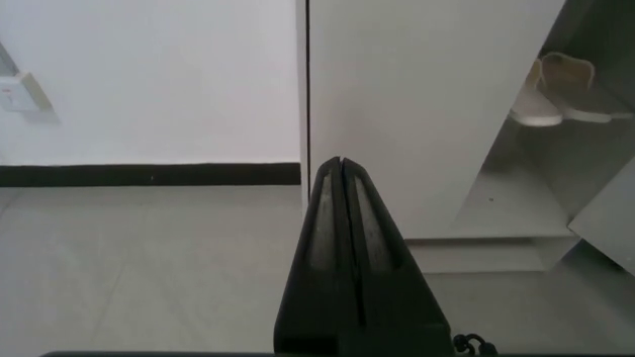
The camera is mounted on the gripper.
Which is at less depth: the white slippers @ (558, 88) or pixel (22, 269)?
the white slippers @ (558, 88)

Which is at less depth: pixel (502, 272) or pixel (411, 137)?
pixel (411, 137)

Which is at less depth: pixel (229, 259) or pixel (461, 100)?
pixel (461, 100)

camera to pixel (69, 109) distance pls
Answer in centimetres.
68.4 cm

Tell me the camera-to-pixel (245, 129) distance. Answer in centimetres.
72.8 cm

